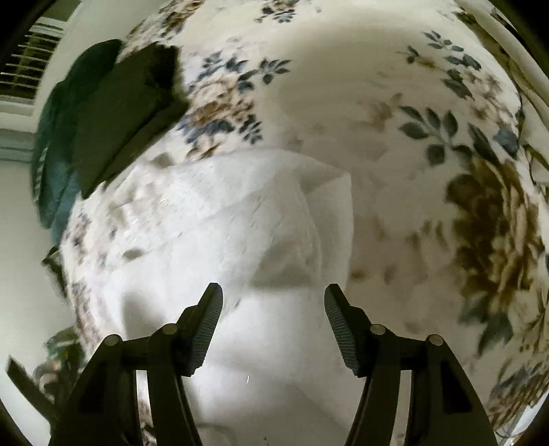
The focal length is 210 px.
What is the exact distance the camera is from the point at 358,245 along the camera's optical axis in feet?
0.583

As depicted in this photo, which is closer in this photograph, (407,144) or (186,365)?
(186,365)

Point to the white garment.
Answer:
(240, 220)

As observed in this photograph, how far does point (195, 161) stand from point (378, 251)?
239 mm

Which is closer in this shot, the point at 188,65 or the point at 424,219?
the point at 424,219

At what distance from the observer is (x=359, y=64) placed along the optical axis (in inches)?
6.80

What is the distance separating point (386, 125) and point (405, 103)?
0.132ft

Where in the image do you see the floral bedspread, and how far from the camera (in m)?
[395, 103], 0.161 m

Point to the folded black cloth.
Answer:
[117, 113]

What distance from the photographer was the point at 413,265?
156mm

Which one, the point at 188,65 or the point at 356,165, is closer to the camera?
the point at 356,165

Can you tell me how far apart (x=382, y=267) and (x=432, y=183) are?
0.304ft

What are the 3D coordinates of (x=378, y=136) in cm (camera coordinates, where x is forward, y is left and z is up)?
(17.0, -10.2, 9.2)

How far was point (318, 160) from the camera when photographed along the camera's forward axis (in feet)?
0.631

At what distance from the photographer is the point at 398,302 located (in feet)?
0.521

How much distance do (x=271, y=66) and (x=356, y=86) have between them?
12.0 centimetres

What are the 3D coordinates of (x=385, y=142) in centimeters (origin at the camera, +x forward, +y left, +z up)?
(16.8, -10.8, 8.6)

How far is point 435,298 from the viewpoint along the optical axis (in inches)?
5.65

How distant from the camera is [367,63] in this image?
16.9cm

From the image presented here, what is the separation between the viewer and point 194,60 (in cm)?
28.9
